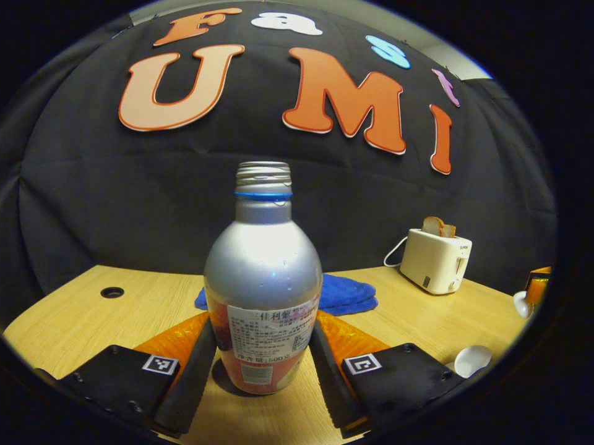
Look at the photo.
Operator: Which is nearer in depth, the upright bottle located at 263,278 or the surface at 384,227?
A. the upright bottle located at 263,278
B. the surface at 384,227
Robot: A
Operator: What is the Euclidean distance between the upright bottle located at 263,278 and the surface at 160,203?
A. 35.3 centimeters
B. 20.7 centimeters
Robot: A
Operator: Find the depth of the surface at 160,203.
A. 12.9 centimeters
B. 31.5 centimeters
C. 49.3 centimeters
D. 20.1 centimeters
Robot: B
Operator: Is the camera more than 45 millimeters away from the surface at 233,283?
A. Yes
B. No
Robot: A
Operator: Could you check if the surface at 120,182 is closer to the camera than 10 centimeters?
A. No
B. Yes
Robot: A
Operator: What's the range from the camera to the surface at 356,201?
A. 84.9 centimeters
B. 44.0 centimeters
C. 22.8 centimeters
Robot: B
